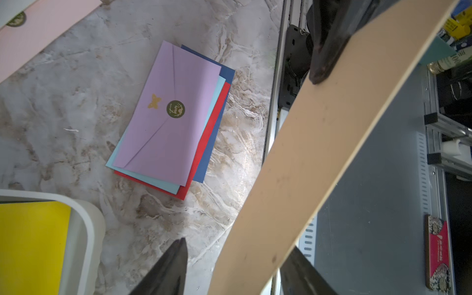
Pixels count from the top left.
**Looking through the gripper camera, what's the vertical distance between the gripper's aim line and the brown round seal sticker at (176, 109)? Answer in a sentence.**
I'd say 2 cm up.

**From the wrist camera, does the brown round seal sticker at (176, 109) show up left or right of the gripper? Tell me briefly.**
From what I can see, left.

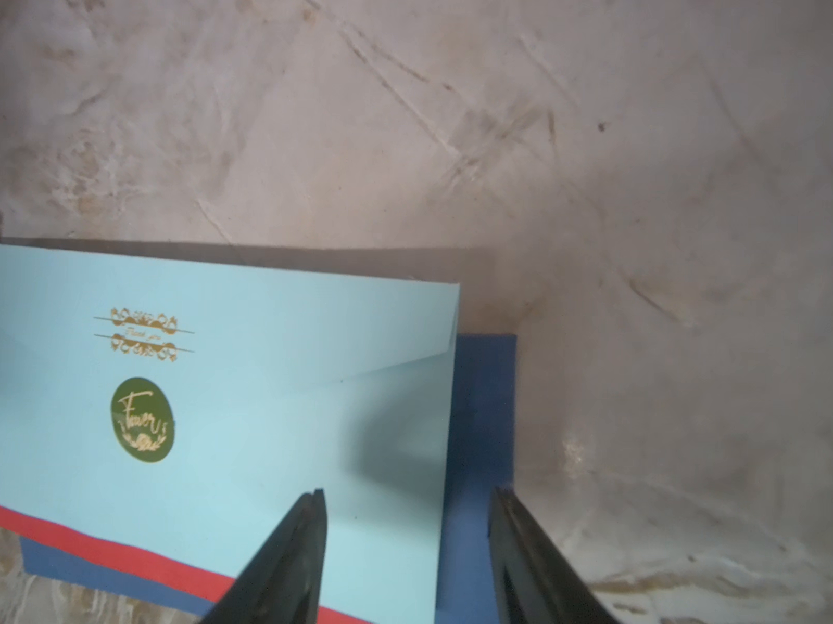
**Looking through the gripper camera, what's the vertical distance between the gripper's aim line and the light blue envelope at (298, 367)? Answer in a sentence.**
I'd say 2 cm up.

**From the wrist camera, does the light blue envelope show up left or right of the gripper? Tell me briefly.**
From what I can see, left.

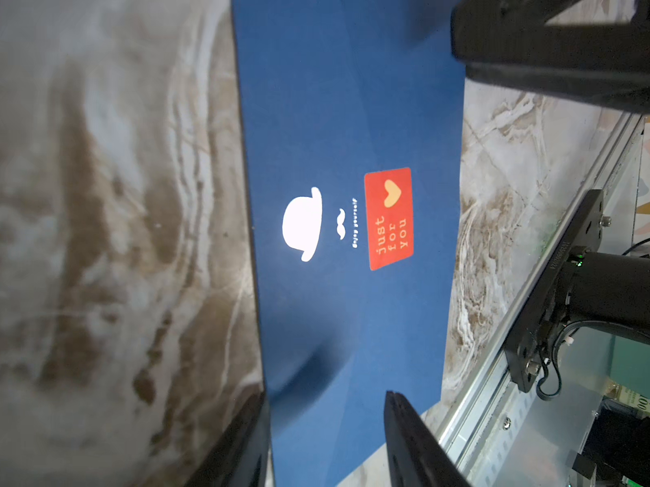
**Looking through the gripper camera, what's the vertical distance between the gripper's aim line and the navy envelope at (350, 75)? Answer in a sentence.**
I'd say 10 cm up.

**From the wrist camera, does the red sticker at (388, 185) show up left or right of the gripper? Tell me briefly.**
From what I can see, right.

